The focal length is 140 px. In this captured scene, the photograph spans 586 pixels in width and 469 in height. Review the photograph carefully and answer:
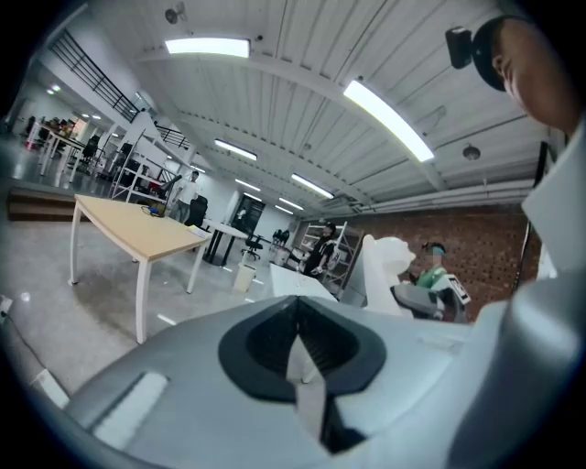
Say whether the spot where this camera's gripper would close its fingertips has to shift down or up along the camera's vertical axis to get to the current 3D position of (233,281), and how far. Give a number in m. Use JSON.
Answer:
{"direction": "down", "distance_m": 0.761}

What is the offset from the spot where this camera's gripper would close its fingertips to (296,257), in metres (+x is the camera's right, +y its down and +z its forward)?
(0.048, 0.776, 4.042)

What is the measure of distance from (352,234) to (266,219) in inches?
129.60

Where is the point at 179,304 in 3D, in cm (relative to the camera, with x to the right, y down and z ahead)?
(-110.4, 71.5, 101.3)

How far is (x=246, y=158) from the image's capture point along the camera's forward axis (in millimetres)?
3738

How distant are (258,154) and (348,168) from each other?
2.25 m

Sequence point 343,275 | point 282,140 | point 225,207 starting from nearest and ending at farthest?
point 282,140 → point 343,275 → point 225,207

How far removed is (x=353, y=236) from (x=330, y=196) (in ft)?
3.93

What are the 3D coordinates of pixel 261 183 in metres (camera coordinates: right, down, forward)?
(-1.237, -1.770, 4.959)

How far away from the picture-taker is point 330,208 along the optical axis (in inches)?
167.69

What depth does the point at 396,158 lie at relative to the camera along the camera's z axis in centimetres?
164.2

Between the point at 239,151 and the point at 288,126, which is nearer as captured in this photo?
the point at 288,126

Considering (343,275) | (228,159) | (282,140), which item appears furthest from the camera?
(228,159)

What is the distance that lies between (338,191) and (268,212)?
2851 mm

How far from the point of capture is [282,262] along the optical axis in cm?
375.2

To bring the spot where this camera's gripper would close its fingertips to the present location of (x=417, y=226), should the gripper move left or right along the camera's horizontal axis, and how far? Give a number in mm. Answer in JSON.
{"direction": "right", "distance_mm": 2120}

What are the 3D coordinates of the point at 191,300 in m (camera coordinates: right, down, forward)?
(-1.068, 0.734, 1.154)

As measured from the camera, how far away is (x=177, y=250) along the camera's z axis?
0.71 meters

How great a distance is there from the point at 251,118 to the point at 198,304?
285.9cm

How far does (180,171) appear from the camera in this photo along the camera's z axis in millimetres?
3251

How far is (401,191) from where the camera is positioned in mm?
2298

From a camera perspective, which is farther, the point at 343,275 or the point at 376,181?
the point at 343,275

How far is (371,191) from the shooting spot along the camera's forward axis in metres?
2.87

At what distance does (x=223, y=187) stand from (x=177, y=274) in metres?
4.35

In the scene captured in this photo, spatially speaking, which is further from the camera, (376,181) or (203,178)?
(203,178)

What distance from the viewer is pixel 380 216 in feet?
9.49

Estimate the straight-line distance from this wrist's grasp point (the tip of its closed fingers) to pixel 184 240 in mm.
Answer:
1135
